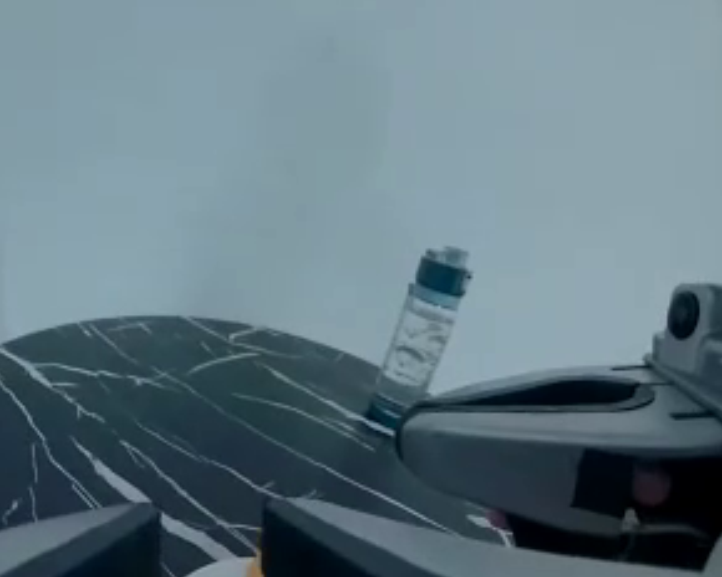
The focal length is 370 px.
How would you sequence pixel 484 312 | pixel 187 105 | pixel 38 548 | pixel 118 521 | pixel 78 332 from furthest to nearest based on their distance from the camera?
pixel 484 312 → pixel 187 105 → pixel 78 332 → pixel 118 521 → pixel 38 548

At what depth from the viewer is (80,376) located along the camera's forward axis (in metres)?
0.38

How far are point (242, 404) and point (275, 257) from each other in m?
0.41

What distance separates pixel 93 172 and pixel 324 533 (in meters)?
0.88

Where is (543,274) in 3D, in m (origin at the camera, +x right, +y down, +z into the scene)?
(0.433, -0.034, 0.923)

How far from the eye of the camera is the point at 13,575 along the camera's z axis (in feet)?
0.13

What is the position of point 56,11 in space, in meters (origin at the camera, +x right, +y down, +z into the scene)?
(-0.620, -0.672, 0.557)

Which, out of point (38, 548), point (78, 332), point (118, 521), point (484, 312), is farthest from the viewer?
point (484, 312)

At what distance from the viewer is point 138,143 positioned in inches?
27.06

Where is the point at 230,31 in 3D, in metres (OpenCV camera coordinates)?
(-0.235, -0.559, 0.689)

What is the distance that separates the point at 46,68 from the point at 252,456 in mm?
928

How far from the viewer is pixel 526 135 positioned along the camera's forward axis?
868mm

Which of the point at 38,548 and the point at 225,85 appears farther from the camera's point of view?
the point at 225,85

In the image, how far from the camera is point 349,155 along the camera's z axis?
0.80 meters

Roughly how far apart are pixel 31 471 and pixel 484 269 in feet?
2.95

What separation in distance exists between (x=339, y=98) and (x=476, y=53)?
13.17 inches

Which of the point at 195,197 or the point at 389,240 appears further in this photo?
the point at 389,240

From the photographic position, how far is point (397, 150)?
816 mm

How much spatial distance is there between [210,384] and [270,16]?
2.485ft

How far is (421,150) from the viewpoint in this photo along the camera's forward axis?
0.83 metres

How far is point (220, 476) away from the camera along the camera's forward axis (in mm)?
325

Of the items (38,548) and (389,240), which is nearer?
(38,548)

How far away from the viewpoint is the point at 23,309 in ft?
2.27
